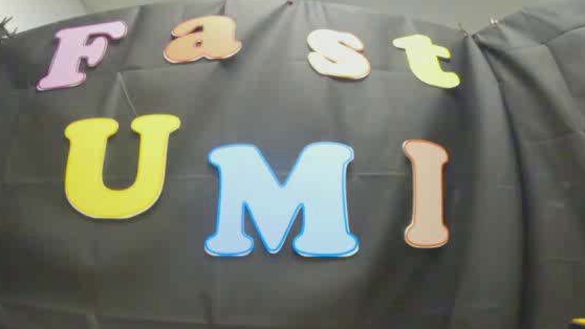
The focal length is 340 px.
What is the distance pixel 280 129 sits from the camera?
830mm

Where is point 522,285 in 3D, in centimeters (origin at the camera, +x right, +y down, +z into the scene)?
(68.0, 32.0, 73.7)

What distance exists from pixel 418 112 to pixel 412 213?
1.112ft

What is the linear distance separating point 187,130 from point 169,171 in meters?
0.125

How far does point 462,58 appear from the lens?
1070 millimetres

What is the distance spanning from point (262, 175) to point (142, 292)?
41.3 centimetres

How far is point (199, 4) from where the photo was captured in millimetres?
962

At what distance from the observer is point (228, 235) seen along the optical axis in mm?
705

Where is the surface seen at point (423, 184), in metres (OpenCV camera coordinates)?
(0.341, 0.043, 0.833)

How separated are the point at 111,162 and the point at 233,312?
0.503m

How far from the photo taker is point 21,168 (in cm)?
68.6

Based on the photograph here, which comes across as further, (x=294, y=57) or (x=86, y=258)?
(x=294, y=57)

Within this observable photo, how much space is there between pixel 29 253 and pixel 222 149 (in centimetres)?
57.1

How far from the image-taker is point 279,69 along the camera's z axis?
0.896 metres

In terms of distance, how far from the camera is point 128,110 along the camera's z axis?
2.581 feet

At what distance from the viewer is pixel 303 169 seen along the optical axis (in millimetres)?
792

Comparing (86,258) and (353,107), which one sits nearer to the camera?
(86,258)

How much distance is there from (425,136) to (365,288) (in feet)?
1.634

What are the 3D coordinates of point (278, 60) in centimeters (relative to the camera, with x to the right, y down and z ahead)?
(-2.8, -33.7, 90.7)

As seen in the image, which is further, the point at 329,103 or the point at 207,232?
the point at 329,103

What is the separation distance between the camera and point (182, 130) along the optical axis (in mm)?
788
